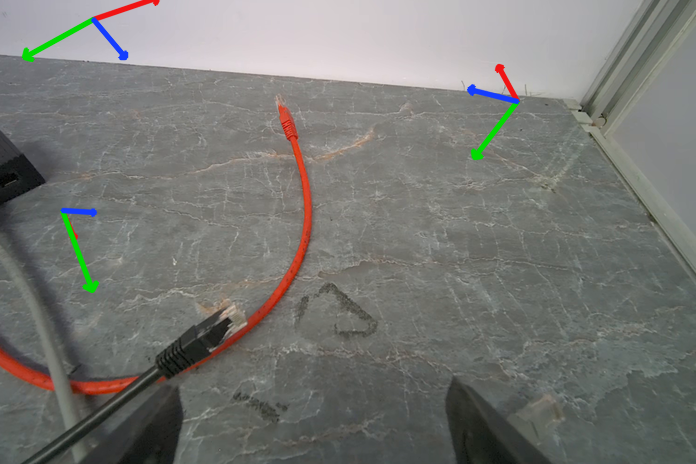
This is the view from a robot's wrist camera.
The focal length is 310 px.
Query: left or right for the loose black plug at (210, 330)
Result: Left
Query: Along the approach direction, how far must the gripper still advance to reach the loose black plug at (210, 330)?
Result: Around 4.8 cm
